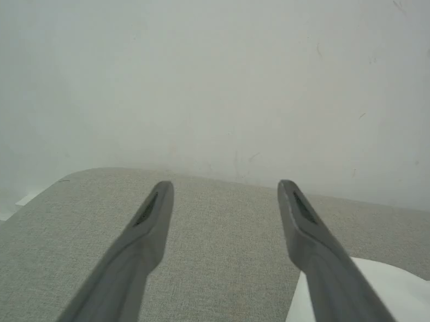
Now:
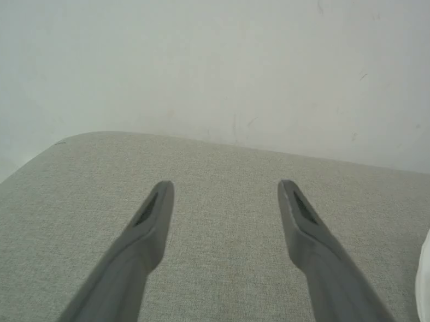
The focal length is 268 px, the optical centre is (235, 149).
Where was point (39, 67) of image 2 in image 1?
[47, 102]
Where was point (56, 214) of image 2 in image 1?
[58, 258]
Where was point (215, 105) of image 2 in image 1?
[217, 141]
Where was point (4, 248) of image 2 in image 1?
[5, 295]
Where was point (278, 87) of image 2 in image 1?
[279, 124]
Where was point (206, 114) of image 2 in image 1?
[208, 149]
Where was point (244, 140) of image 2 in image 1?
[246, 175]
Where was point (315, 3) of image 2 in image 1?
[314, 47]
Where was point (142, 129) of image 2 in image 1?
[145, 162]
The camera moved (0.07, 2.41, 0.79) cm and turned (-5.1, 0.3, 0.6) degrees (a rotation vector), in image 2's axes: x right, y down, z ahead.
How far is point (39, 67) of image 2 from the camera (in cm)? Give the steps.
In image 1: (47, 102)
Lens distortion: too large to triangulate
Depth ≈ 54.6 cm
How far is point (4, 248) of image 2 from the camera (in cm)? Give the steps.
In image 1: (5, 295)
Lens distortion: too large to triangulate
Depth ≈ 23.7 cm
